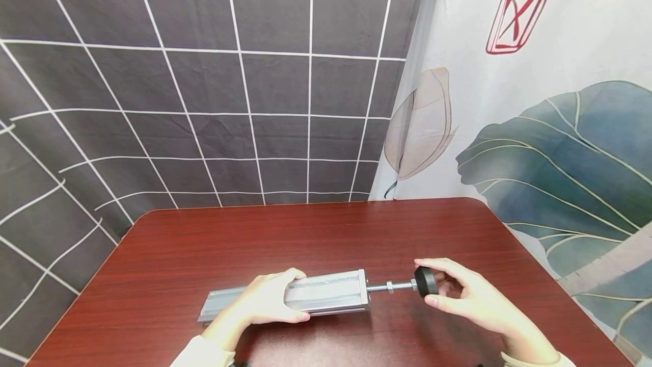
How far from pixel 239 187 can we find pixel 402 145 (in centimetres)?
45.4

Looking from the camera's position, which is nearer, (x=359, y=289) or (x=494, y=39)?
(x=359, y=289)

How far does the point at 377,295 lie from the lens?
0.498 metres

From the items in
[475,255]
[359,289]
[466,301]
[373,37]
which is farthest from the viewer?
[475,255]

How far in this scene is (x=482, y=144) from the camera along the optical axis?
0.605 metres

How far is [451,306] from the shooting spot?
314 millimetres

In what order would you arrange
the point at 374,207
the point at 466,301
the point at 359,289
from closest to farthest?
1. the point at 466,301
2. the point at 359,289
3. the point at 374,207

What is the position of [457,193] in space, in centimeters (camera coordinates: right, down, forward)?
(40.6, 3.2, 71.8)

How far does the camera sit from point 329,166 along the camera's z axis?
24.46 inches

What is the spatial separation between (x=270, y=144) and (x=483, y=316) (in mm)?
509

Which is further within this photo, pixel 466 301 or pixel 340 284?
pixel 340 284

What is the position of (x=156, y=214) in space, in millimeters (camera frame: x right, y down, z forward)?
(-463, 96, 668)

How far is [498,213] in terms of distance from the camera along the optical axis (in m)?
0.659

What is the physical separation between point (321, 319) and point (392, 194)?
0.412 metres

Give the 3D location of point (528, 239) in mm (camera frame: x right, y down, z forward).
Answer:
(492, 150, 572)

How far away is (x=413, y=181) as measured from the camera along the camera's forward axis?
671mm

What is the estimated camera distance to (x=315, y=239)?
604mm

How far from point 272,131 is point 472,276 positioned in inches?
18.46

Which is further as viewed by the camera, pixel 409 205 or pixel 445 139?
pixel 409 205

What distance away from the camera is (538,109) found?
1.739 feet

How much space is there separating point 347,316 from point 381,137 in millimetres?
428

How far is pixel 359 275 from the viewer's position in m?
0.388

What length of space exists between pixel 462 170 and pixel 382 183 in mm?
217
